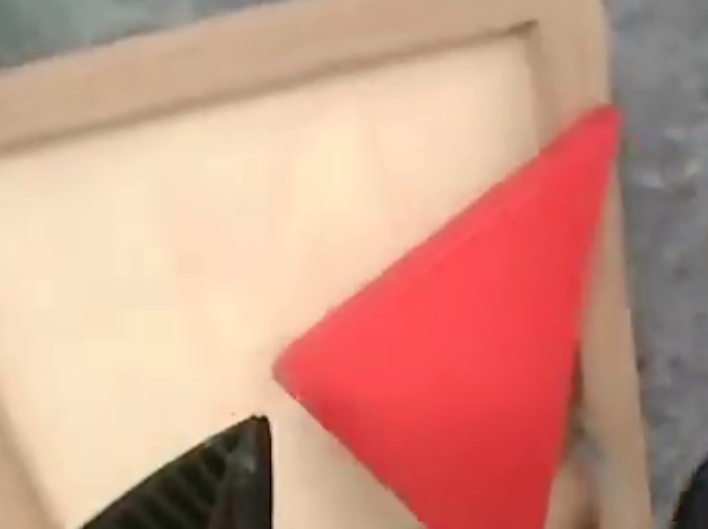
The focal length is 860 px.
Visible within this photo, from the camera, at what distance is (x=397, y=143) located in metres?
0.147

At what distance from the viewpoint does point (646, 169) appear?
158 millimetres

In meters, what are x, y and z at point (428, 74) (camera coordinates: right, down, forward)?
(0.012, -0.031, 0.143)

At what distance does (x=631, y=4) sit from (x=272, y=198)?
6.8 cm

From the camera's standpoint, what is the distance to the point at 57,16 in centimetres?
13.5

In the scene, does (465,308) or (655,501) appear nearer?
(465,308)

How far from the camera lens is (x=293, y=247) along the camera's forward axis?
0.496 ft

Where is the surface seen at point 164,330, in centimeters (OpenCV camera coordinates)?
(-3.4, 1.2, 15.3)

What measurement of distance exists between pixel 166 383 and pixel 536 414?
6.7 cm

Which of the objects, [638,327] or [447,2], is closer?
[447,2]

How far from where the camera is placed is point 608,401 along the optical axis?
0.564ft

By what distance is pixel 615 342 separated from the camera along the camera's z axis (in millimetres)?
166

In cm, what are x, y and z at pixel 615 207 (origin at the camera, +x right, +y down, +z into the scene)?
(4.6, -1.0, 15.4)

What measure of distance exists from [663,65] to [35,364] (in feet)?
0.399

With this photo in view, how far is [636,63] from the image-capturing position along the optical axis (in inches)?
5.95

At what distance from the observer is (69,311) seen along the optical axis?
15.0 centimetres

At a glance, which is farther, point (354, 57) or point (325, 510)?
point (325, 510)

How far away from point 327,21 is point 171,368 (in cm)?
6.7

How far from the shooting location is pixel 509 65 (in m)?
0.143

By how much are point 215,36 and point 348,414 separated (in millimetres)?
64

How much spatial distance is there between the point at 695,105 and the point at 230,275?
0.087 m
